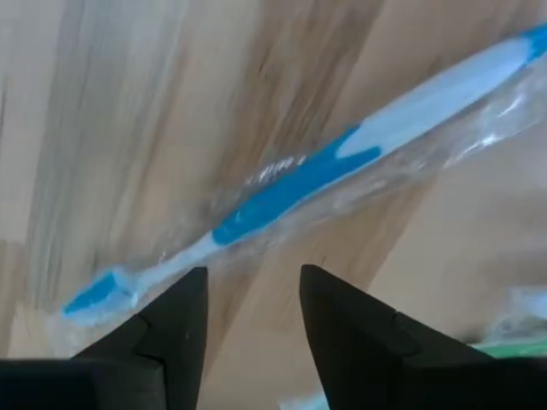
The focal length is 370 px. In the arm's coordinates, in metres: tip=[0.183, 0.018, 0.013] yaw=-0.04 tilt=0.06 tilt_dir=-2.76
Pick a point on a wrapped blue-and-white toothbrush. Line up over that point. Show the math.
Wrapped blue-and-white toothbrush: pixel (315, 182)
Spot straight below the gripper: (256, 236)
Error right in the picture ~ 0.017 m
Error up in the picture ~ 0.023 m
Picture right, in the arm's axes = (cos(yaw), sin(yaw)) = (cos(-0.04), sin(-0.04)) = (0.999, -0.040)
Picture up, in the arm's axes = (-sin(yaw), cos(yaw)) = (0.040, 0.999)
Move = error right * picture right + error up * picture up = 0.017 * (0.999, -0.040) + 0.023 * (0.040, 0.999) = (0.018, 0.022) m
Goal = tip + move = (0.183, 0.018) + (0.018, 0.022) = (0.201, 0.040) m
Length of the move = sqrt(0.018**2 + 0.022**2) = 0.028 m
Lined up to begin with (within 0.02 m)? 0.028 >= 0.02, so no
